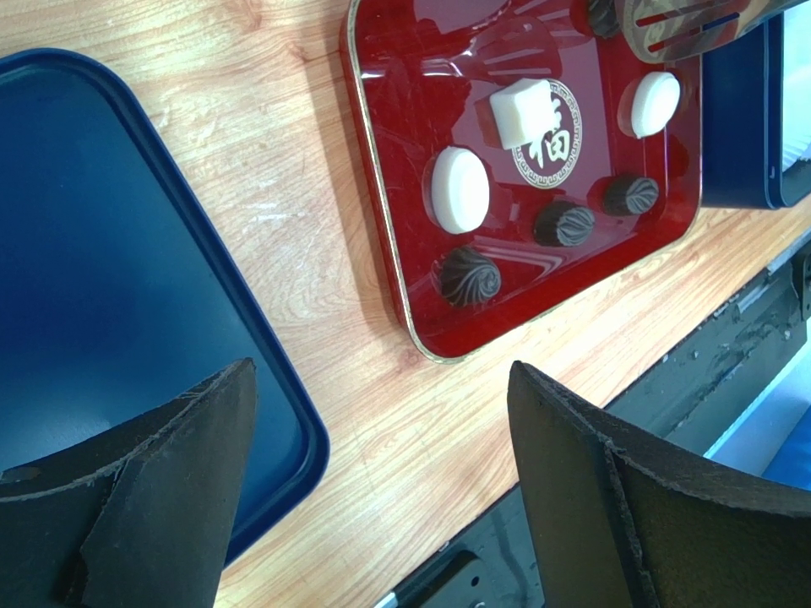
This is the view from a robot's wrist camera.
If the image were rotated a full 360 degrees, which side would the blue tray seen at [44, 298] be on, left or right? Left
Which side of the image has the blue tray seen at [44, 298] in it, right or left? Left
